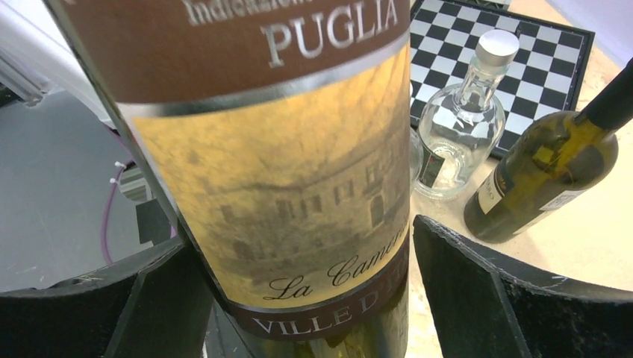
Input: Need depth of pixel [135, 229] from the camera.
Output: 48.2cm
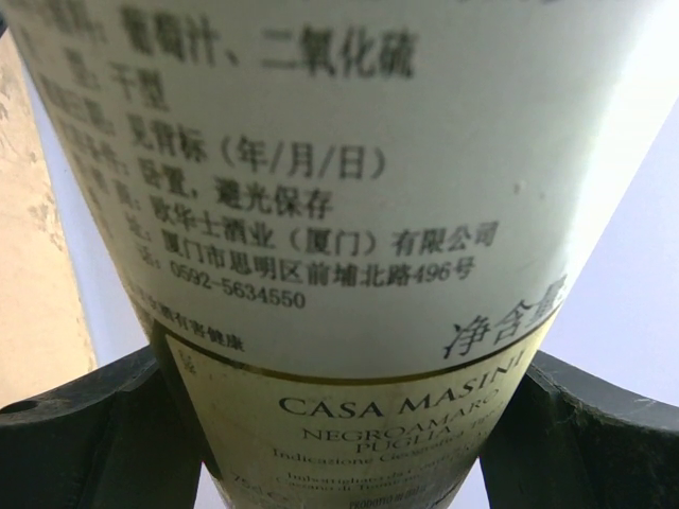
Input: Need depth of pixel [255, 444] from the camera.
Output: 7.7cm
